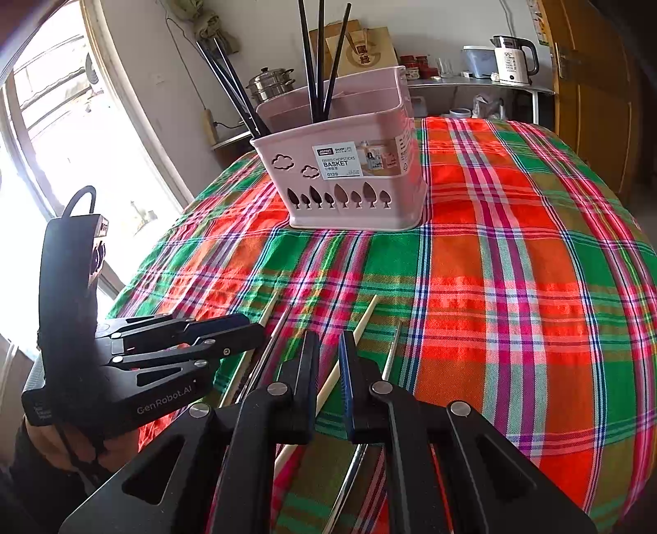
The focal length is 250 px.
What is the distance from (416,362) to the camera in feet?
0.46

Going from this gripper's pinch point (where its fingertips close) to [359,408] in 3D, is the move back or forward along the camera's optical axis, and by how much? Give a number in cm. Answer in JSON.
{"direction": "back", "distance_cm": 5.7}

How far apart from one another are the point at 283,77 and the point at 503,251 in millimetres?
1417

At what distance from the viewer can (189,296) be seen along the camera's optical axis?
0.829 feet

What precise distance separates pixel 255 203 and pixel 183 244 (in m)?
0.13

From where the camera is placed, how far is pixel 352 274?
0.663ft

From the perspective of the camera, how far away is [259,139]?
0.20m

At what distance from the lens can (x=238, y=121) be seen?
139.9cm

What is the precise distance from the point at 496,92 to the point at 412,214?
1369 millimetres

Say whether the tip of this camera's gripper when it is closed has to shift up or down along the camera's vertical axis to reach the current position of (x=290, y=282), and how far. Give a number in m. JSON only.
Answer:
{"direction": "up", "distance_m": 0.030}

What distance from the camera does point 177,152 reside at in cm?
107.7

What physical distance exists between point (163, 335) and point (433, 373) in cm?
18.4

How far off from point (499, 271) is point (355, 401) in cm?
15.0

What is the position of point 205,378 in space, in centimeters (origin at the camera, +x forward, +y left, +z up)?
(11.5, 6.4, -5.4)

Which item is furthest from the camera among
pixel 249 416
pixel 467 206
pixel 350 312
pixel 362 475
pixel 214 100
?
pixel 214 100

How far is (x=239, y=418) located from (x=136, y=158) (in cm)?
162.1

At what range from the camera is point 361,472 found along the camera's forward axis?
105mm

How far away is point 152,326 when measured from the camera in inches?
5.99

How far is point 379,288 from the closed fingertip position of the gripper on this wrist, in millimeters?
73

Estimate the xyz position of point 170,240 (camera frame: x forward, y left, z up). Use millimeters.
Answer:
(383, 276, 62)

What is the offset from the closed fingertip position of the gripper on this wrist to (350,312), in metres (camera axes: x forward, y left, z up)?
(0.050, -0.015, 0.010)

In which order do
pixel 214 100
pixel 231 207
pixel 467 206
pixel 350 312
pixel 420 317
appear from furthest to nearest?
pixel 214 100, pixel 231 207, pixel 467 206, pixel 350 312, pixel 420 317

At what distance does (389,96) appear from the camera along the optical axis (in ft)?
0.55

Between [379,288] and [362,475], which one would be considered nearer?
[362,475]

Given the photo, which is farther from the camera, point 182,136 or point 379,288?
point 182,136

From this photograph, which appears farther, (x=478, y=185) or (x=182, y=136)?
(x=182, y=136)

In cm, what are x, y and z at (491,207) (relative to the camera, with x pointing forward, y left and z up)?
(19.9, -15.8, 6.6)
